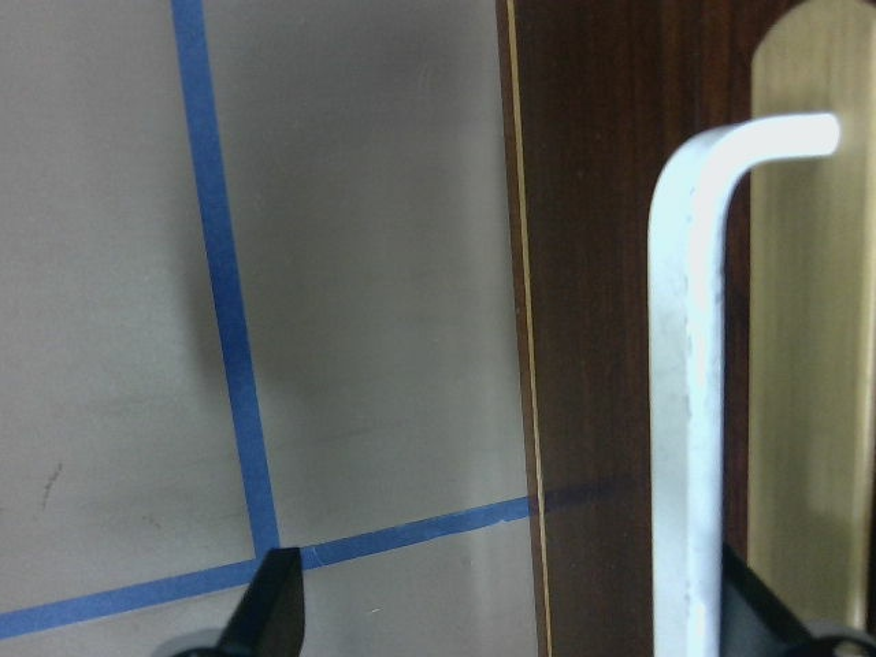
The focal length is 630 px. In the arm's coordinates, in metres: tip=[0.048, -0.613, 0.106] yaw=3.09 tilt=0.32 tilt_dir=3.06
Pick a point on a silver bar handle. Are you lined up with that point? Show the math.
Silver bar handle: pixel (691, 383)
Where the gripper would land: (388, 437)
Offset right in the image ≈ 0.022 m
Offset up in the image ≈ 0.051 m
Image right, in the arm's axes = (cos(yaw), sin(yaw)) = (cos(3.09), sin(3.09)) = (-0.999, 0.052)
Image up, in the arm's axes = (-sin(yaw), cos(yaw)) = (-0.052, -0.999)
Move = offset right × image right + offset up × image up = 0.022 × (-0.999, 0.052) + 0.051 × (-0.052, -0.999) = (-0.025, -0.050) m
New position = tip + move = (0.048, -0.613) + (-0.025, -0.050) = (0.023, -0.663) m
Length of the move = √((-0.025)² + (-0.050)²) = 0.056 m
Lined up (within 0.02 m)? 0.056 ≥ 0.02, so no
